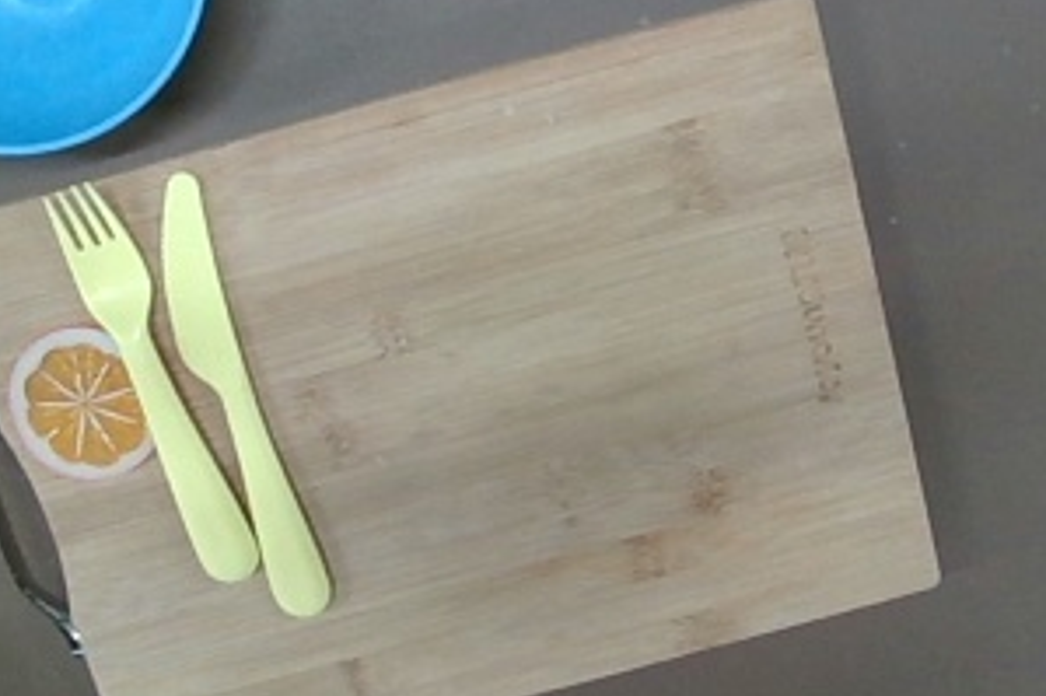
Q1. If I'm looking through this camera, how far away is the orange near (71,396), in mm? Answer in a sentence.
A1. Along the camera's viewing axis, the orange near (71,396) is 495 millimetres out.

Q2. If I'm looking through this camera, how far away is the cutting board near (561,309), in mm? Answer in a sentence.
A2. Along the camera's viewing axis, the cutting board near (561,309) is 500 millimetres out.

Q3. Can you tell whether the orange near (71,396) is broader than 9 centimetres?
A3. nope

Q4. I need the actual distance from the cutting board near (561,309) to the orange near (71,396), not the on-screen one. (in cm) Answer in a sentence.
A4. The distance separating the cutting board near (561,309) and the orange near (71,396) is roughly 18.2 centimetres.

